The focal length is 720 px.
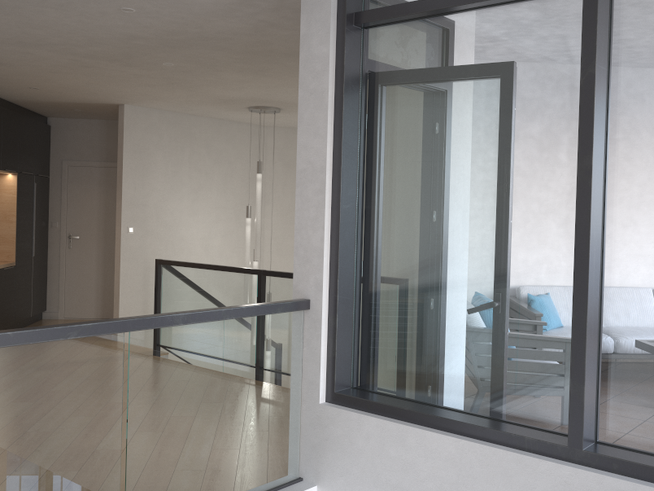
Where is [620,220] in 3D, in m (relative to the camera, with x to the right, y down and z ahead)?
(1.13, -0.10, 2.74)

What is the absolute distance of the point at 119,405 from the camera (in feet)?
9.20

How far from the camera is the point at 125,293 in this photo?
8389 mm

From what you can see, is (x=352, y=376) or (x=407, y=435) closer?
(x=407, y=435)

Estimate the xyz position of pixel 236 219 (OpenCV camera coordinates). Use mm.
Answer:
(-1201, -347, 9607)

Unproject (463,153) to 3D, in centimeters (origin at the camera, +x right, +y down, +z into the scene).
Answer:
(61, -41, 318)

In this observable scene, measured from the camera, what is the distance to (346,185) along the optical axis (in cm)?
351

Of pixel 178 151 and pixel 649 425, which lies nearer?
pixel 649 425

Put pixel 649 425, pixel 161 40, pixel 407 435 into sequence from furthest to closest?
pixel 161 40 > pixel 407 435 > pixel 649 425

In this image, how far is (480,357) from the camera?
3.14 metres

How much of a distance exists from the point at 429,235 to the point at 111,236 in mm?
7374

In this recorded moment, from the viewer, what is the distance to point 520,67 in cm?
299

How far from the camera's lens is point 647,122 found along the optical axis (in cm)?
266

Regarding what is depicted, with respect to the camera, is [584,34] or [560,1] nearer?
[584,34]

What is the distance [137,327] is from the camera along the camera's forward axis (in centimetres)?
282

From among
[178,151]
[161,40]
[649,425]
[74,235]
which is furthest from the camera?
[74,235]

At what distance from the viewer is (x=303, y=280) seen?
3598 millimetres

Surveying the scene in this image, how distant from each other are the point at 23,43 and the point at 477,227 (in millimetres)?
3864

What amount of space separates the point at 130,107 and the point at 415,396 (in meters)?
6.05

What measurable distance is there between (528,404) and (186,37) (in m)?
3.35

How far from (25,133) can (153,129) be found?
5.23 feet

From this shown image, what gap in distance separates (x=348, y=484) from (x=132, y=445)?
1.08 metres

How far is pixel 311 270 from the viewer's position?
3.56m
